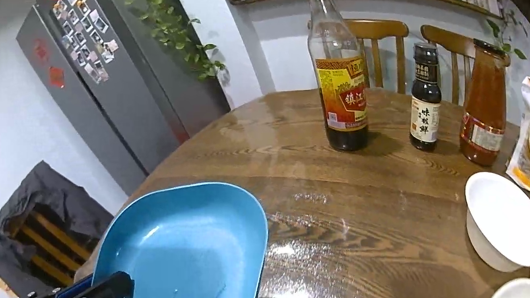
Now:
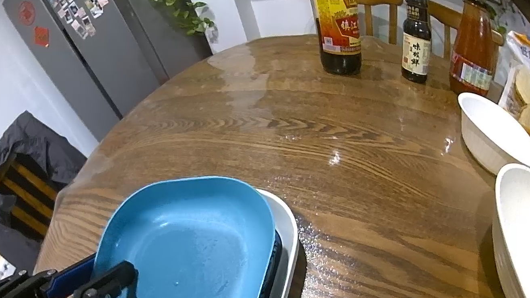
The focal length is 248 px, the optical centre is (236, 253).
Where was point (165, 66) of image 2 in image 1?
[180, 117]
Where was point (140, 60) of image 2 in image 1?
[153, 108]
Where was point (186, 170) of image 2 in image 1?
hidden
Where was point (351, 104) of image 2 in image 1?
[354, 197]
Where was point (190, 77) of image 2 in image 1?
[198, 149]
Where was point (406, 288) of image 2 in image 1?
out of view
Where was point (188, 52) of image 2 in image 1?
[201, 97]
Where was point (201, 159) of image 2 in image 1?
hidden
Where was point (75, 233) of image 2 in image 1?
out of view
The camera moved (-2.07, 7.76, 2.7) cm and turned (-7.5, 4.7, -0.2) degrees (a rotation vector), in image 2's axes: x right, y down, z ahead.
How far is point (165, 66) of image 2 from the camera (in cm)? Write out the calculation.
In image 1: (180, 117)
Lens distortion: too large to triangulate
Depth ≈ 90.1 cm
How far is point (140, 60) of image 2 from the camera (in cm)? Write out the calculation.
In image 1: (153, 108)
Lens distortion: too large to triangulate
Depth ≈ 80.2 cm
